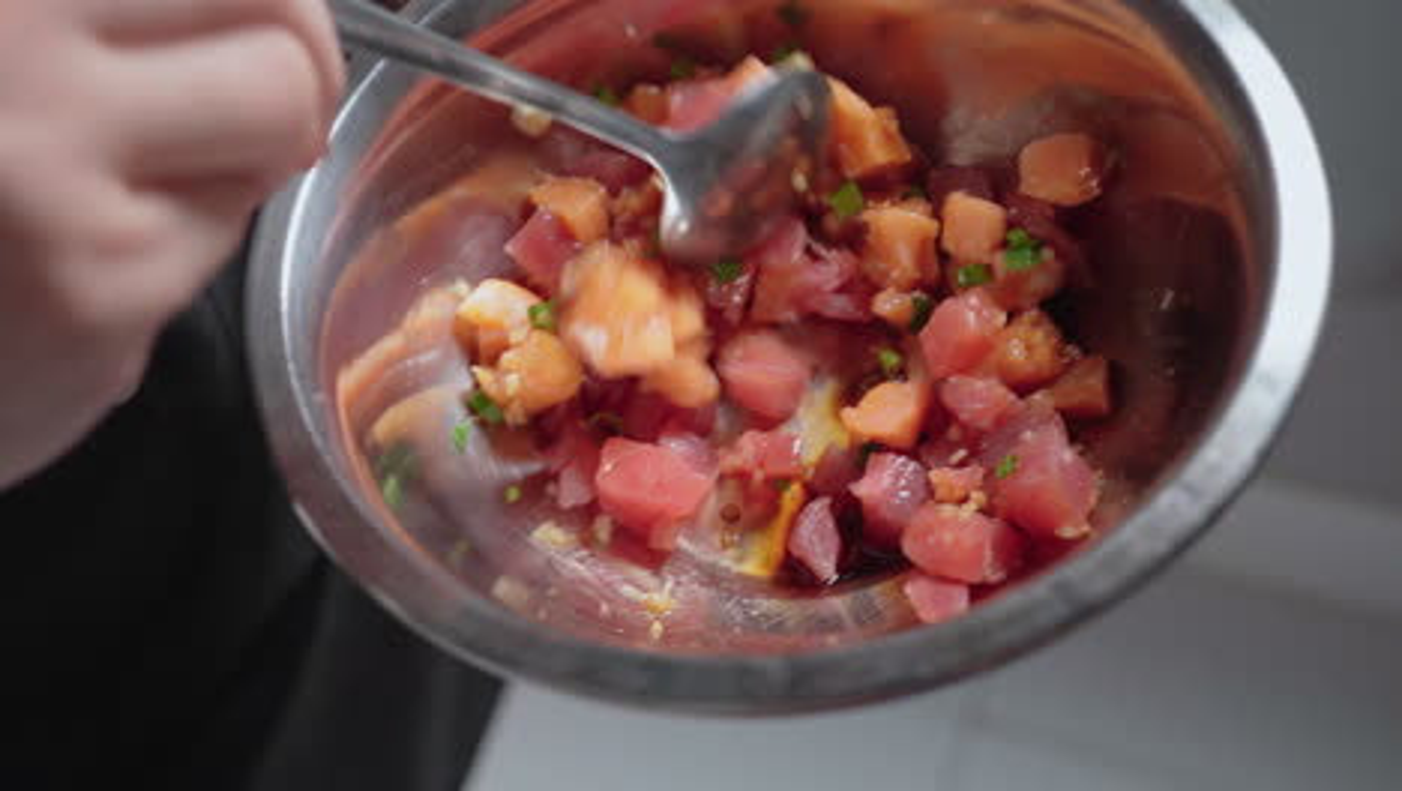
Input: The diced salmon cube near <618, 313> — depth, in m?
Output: About 0.407 m.
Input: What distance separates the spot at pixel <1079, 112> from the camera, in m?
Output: About 0.419 m.
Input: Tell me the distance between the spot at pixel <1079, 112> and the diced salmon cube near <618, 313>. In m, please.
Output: About 0.087 m.
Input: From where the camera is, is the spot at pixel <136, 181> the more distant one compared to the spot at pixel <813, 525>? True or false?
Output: False.
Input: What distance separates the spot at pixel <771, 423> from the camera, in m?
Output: About 0.421 m.
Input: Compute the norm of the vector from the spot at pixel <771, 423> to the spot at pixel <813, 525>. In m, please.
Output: About 0.023 m.
